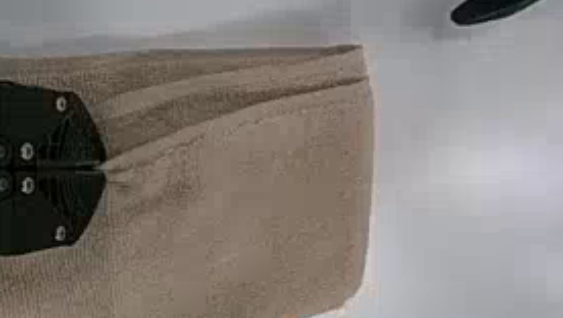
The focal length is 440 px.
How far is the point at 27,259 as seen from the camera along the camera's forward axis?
7.53 inches

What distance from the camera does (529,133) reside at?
0.498 m

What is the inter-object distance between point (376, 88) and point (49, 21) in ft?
0.737

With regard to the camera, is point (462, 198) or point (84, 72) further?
point (462, 198)

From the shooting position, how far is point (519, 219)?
0.532 metres

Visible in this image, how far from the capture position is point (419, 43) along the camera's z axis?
353 mm

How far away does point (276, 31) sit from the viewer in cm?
26.9

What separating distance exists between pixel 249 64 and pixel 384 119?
0.141 metres

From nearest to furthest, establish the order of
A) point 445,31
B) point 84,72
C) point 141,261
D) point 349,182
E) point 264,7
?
point 84,72
point 141,261
point 264,7
point 349,182
point 445,31

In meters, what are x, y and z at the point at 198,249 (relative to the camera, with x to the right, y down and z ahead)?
(-0.047, 0.052, 0.248)

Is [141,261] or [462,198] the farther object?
[462,198]

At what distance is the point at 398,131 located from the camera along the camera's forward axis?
361 mm

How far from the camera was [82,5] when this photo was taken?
200mm

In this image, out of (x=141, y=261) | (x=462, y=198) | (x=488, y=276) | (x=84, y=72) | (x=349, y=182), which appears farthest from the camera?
(x=488, y=276)

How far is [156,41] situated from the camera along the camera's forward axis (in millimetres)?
225

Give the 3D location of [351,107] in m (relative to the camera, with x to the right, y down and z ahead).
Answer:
(0.045, -0.034, 0.294)

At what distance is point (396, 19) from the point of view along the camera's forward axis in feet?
1.086

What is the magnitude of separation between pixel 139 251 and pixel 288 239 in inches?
3.87

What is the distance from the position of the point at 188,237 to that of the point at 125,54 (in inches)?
4.03

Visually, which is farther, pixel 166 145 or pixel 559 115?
pixel 559 115

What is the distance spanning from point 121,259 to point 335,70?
0.169 meters

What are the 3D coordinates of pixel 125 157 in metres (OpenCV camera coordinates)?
(-0.075, 0.000, 0.209)

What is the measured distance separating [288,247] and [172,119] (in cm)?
11.6
